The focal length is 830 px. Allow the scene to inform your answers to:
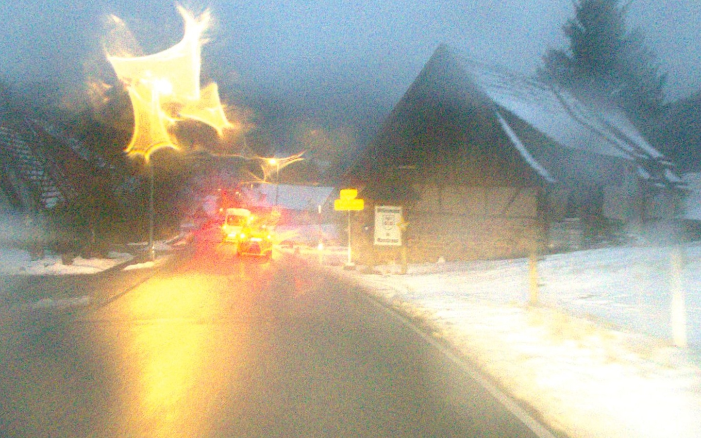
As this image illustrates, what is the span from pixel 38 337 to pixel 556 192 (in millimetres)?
24912

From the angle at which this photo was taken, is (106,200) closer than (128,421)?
No

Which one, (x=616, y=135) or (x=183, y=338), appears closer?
(x=183, y=338)

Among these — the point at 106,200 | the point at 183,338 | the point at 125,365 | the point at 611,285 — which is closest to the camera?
the point at 125,365

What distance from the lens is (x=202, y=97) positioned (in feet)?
174

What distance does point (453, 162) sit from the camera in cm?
3346

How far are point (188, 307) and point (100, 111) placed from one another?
69.1 ft

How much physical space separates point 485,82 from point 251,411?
96.7ft

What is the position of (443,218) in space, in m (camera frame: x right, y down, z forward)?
(3.78, -0.01, 33.79)

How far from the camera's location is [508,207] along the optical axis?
32.3 meters

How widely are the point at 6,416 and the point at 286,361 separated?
3.20 metres

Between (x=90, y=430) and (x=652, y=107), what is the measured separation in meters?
58.2

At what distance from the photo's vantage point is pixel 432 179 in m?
34.0

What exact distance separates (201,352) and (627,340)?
5124 mm

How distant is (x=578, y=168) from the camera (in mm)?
35146

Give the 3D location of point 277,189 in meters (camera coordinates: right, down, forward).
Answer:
(-2.68, -1.04, 30.85)

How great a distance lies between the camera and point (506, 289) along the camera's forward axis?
62.9 feet

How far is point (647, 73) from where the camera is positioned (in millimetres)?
57267

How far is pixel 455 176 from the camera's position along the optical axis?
33410 millimetres

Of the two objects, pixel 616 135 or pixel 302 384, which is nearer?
pixel 302 384

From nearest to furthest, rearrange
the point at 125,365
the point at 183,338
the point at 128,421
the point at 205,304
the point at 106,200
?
the point at 128,421, the point at 125,365, the point at 183,338, the point at 205,304, the point at 106,200

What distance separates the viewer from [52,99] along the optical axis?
32906 millimetres

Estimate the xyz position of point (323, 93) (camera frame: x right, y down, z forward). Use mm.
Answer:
(-987, -4402, 30651)
